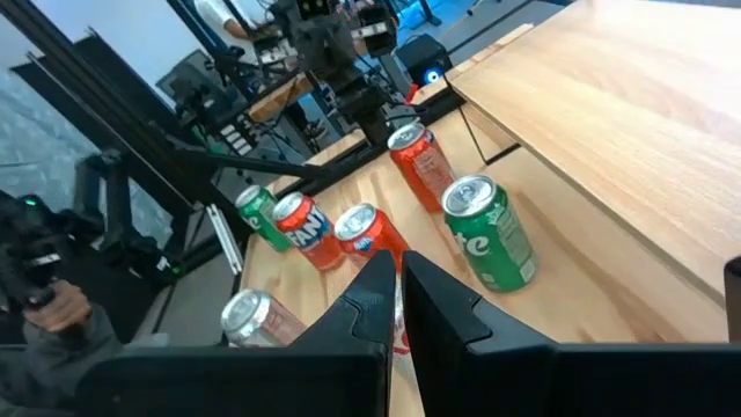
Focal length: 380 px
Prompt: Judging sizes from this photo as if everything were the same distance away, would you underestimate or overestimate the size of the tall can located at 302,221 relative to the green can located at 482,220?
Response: underestimate

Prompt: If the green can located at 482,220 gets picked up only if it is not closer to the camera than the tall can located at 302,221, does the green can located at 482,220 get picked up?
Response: no

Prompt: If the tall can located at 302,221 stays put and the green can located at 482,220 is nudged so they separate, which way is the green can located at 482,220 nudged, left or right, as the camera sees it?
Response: right

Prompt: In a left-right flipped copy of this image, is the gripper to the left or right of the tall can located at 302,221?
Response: left

